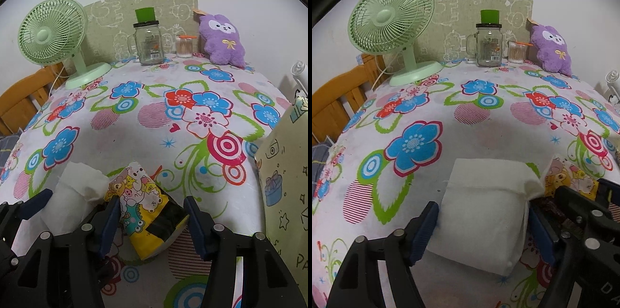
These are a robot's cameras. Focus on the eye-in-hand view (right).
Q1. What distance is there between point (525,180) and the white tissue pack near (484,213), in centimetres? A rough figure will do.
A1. 4 centimetres

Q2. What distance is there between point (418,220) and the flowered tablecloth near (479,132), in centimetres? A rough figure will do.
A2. 13 centimetres

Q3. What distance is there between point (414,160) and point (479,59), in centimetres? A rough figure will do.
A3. 35 centimetres

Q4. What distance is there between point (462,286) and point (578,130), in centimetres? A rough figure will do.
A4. 24 centimetres

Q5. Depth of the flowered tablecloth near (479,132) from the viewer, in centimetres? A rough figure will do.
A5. 18 centimetres

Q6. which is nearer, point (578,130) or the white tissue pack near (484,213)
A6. the white tissue pack near (484,213)

